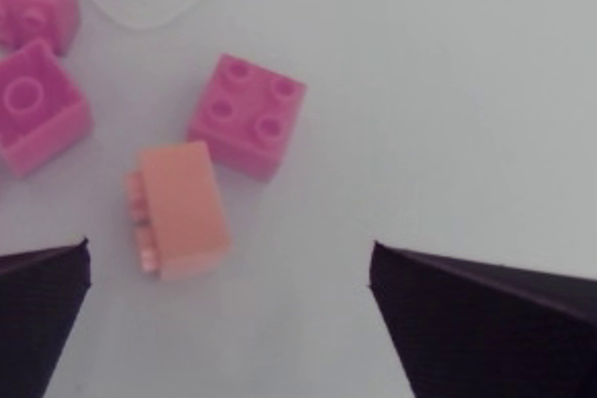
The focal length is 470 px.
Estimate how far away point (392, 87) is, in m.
0.19
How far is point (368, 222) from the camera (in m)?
0.16
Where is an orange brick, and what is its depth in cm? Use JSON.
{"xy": [179, 208], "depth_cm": 11.9}
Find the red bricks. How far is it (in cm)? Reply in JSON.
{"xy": [27, 105], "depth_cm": 14.1}
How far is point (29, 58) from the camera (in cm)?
14.3
